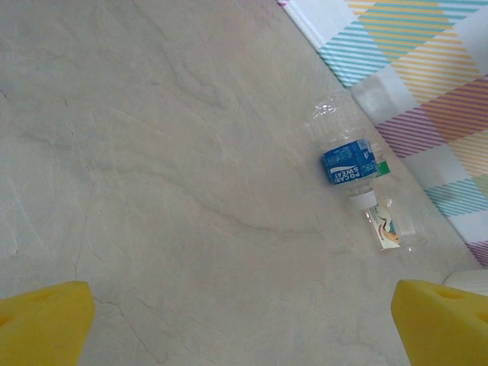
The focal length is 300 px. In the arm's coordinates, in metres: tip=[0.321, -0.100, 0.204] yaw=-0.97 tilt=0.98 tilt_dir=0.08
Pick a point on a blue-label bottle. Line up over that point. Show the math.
Blue-label bottle: pixel (347, 162)
Spot straight below the gripper: (100, 294)
Offset right in the picture ≈ 0.259 m
Offset up in the picture ≈ 0.157 m
Picture right, in the arm's axes = (cos(yaw), sin(yaw)) = (cos(-0.97), sin(-0.97)) = (0.565, -0.825)
Picture up, in the arm's axes = (-sin(yaw), cos(yaw)) = (0.825, 0.565)
Move = offset right × picture right + offset up × picture up = 0.259 × (0.565, -0.825) + 0.157 × (0.825, 0.565) = (0.276, -0.125) m
Goal = tip + move = (0.321, -0.100) + (0.276, -0.125) = (0.597, -0.225) m
Length of the move = √(0.276² + (-0.125)²) = 0.303 m
Lined up before moving (within 0.02 m)? 0.303 ≥ 0.02, so no
